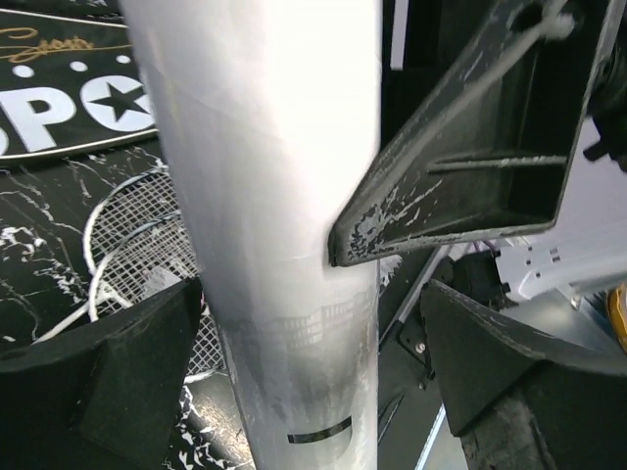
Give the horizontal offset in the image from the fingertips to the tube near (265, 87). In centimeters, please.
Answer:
1.0 centimeters to the left.
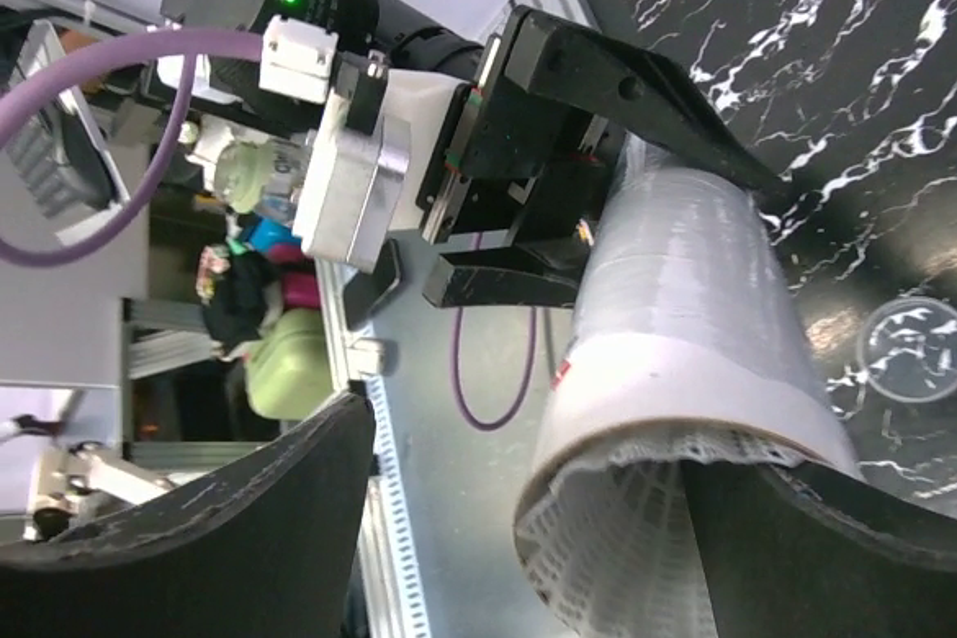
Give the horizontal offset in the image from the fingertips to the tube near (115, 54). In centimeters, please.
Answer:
11.0 centimeters to the left.
